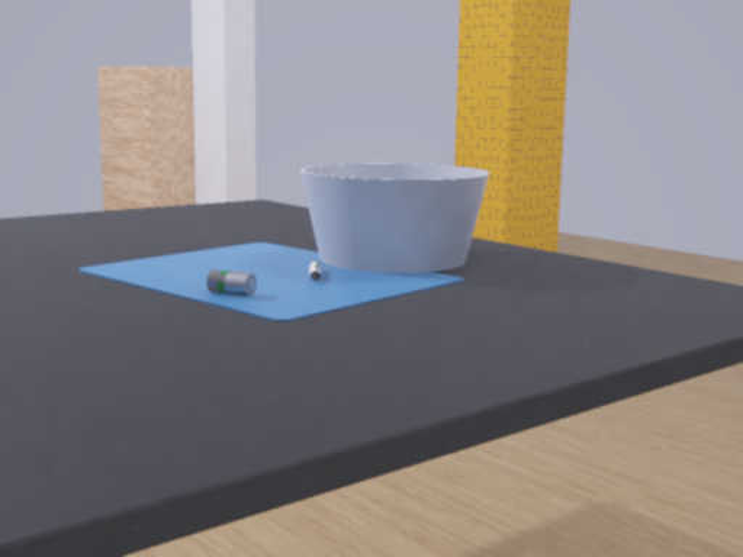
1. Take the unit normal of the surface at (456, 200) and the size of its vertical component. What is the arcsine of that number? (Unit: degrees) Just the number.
12
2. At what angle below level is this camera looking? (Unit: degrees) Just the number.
11
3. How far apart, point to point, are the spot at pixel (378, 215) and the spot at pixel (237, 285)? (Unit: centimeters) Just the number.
21.8
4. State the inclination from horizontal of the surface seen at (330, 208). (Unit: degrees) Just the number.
77
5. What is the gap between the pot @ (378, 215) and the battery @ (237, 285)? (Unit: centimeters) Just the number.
17.6
